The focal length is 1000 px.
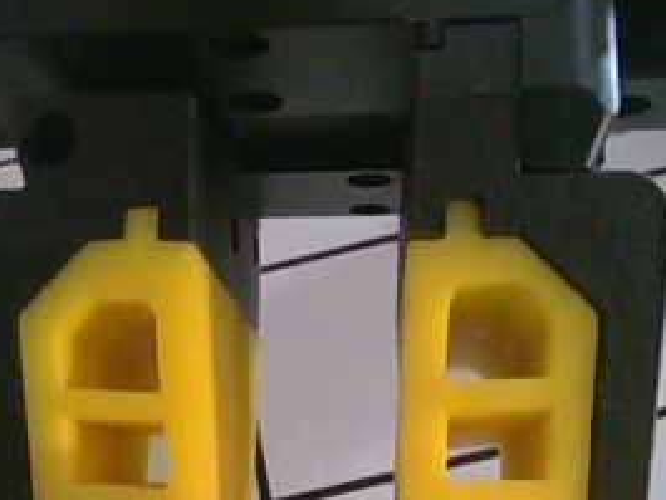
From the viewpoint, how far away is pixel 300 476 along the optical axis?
0.324 meters

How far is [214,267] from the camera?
111 millimetres

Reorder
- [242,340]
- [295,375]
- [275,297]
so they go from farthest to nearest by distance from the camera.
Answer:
[275,297]
[295,375]
[242,340]

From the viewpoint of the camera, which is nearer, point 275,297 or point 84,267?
point 84,267

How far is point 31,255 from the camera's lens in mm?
104

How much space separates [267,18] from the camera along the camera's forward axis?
10.3 centimetres

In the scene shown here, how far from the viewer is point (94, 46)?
0.106 m

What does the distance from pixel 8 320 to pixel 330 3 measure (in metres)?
0.047

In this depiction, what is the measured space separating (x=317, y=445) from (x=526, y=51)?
0.246 meters

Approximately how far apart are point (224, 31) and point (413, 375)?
0.040m

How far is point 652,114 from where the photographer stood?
0.446 ft

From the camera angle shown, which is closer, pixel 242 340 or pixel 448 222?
pixel 448 222

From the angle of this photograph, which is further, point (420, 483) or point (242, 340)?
point (242, 340)

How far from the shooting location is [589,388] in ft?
0.336

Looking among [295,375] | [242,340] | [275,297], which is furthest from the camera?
[275,297]

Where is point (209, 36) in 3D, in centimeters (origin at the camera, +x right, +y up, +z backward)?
(-1.3, 2.2, -10.5)

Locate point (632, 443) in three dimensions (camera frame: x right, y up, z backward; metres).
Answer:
(0.030, -0.020, -0.102)

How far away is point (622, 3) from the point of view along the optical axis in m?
0.129

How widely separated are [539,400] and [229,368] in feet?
0.118

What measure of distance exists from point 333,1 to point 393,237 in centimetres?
28.5

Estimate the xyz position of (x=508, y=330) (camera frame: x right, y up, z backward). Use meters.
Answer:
(0.019, -0.009, -0.109)

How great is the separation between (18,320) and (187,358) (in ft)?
0.061

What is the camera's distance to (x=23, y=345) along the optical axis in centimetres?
10.4
